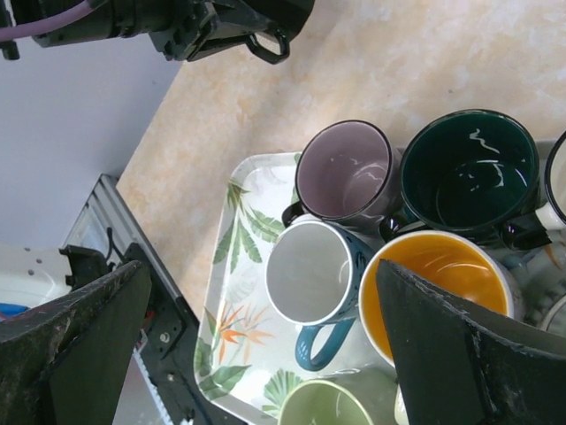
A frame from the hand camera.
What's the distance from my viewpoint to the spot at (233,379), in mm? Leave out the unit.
454
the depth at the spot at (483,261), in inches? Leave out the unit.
8.9
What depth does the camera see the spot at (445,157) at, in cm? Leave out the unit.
31.9
